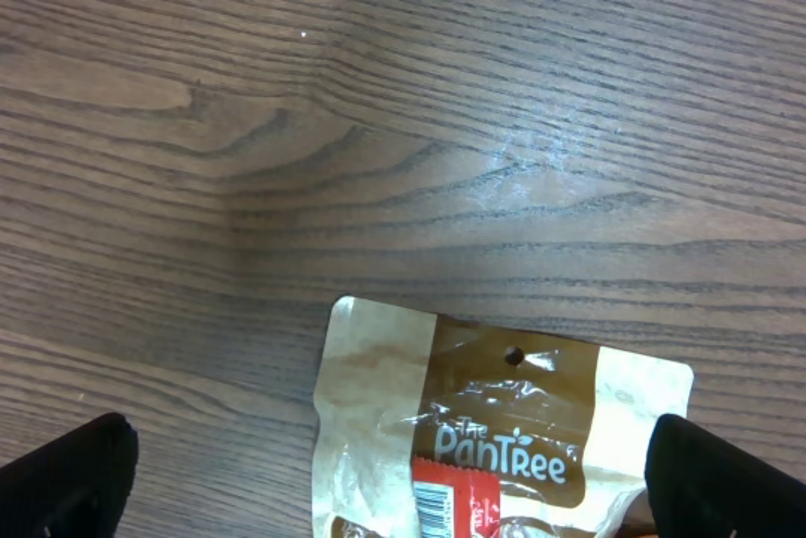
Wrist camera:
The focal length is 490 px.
Give me the side offset to the red stick pack, measured from the fingertips. Answer in centimeters.
right 2.8 centimetres

Can you tell me the distance from the gripper's fingers to the tan pouch (centimeters)?
11.7 centimetres

After a 2.5 centimetres push forward along its pointing axis, is the end effector still shy of the red stick pack? Reply YES or NO.
YES

